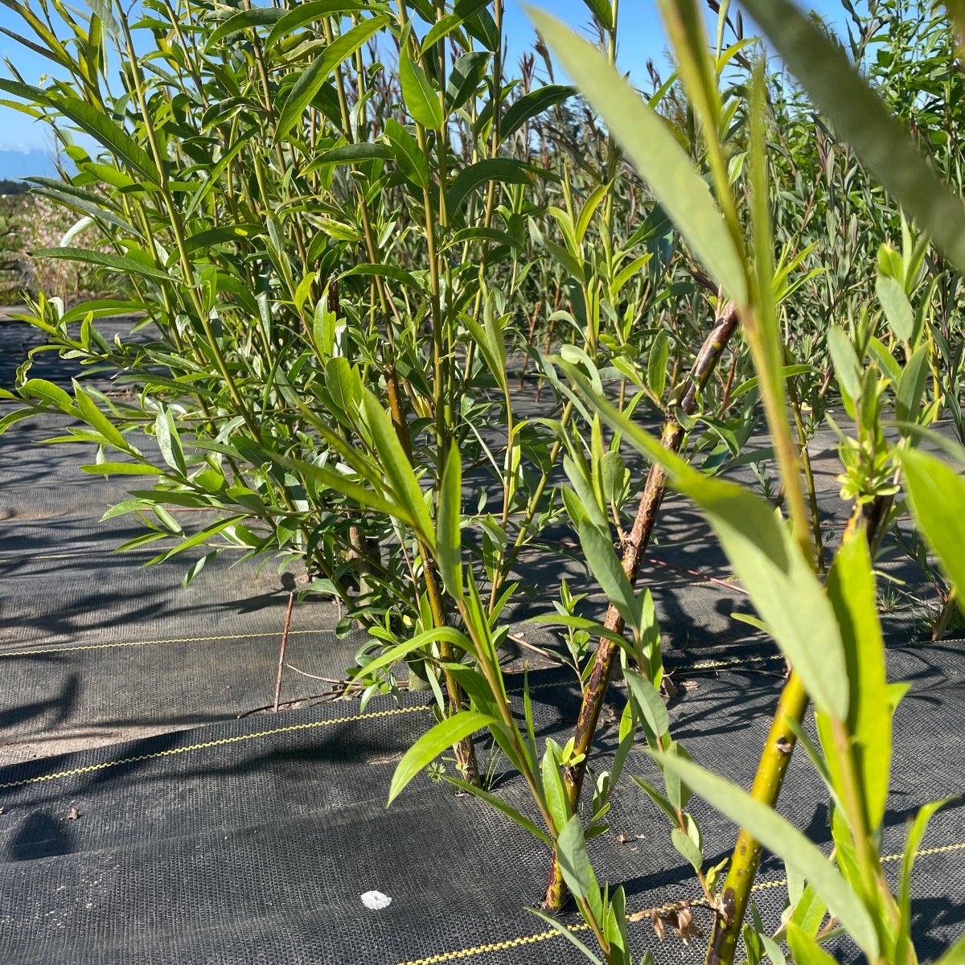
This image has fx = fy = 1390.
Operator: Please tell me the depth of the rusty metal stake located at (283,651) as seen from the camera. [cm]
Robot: 140.5
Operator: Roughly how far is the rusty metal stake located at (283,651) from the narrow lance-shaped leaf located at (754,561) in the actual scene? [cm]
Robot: 105.1
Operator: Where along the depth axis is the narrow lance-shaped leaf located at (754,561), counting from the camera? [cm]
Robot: 40.3
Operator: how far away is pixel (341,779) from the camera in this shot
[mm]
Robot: 1182
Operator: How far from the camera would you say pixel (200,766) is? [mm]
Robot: 1208
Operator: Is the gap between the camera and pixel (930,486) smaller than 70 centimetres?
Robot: yes
